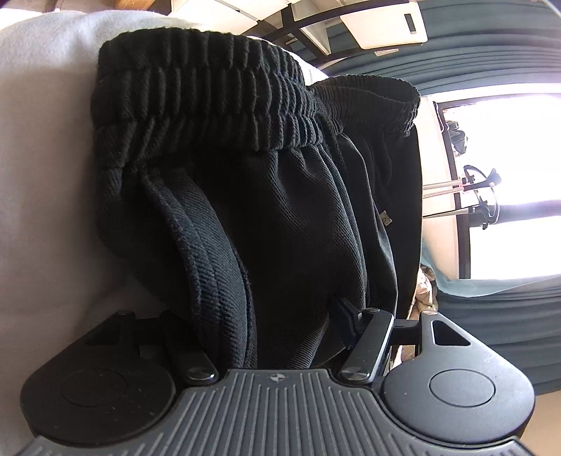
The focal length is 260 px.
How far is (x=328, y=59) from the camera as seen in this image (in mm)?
1118

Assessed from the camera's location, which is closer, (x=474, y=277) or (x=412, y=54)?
(x=412, y=54)

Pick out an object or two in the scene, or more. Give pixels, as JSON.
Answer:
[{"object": "ribbed elastic waistband", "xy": [210, 91]}, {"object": "pale bed sheet", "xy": [46, 175]}, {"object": "bright window", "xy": [508, 185]}]

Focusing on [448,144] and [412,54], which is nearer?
[412,54]

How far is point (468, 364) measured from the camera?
53 millimetres

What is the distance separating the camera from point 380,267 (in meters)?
0.23

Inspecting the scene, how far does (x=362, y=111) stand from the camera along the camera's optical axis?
25.2 centimetres

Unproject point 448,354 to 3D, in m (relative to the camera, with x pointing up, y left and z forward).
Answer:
(-0.035, -0.050, 0.059)

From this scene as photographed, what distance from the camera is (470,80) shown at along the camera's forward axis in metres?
1.06

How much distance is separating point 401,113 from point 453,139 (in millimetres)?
1739

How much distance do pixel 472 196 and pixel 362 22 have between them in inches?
40.03

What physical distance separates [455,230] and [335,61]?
4.263ft

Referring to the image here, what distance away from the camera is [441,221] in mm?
1488

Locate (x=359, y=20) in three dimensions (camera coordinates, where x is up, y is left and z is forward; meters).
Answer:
(0.868, -0.333, 0.765)

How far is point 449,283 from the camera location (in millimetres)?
1432

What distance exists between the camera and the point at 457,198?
1456 mm

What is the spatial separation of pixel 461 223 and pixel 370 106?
1.68m

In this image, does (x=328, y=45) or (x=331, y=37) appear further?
(x=331, y=37)
